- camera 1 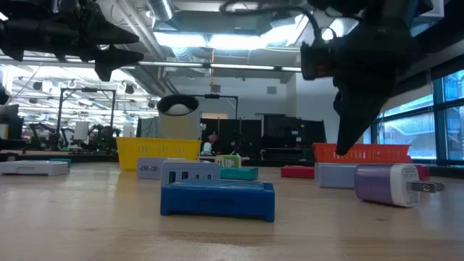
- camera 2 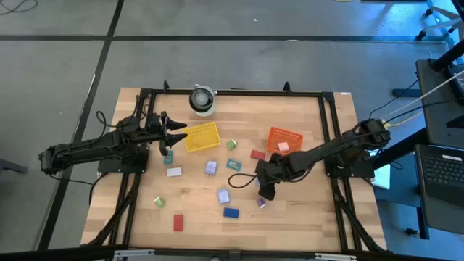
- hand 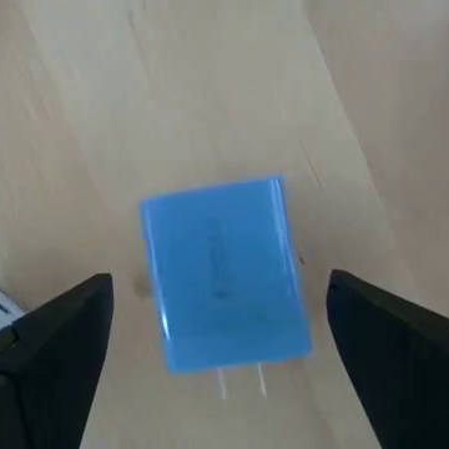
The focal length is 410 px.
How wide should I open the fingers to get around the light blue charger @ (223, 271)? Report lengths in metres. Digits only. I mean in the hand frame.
0.041
